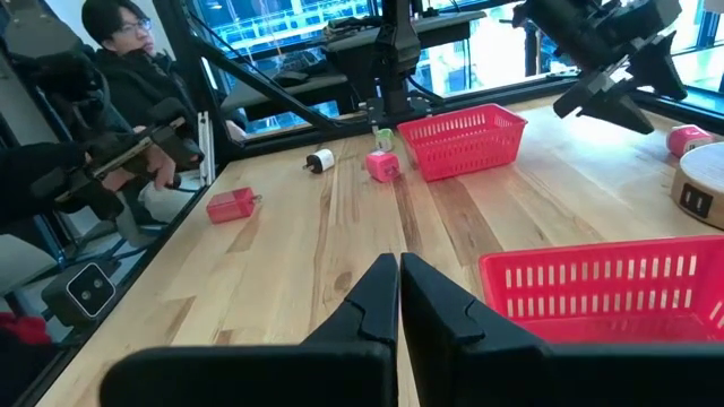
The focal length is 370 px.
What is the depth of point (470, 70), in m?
2.905
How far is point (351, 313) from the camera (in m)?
0.068
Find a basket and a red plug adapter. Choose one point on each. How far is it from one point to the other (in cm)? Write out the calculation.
Basket: at (464, 141), depth ~ 46.7 cm
Red plug adapter: at (230, 207), depth ~ 50.3 cm
Offset across the image ~ 32.4 cm
Depth offset = 50.3 - 46.7 = 3.6 cm
Straight-line distance = sqrt(offset across the image**2 + depth offset**2) = sqrt(32.4**2 + 3.6**2) = 32.6 cm
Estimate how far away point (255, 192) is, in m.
0.585
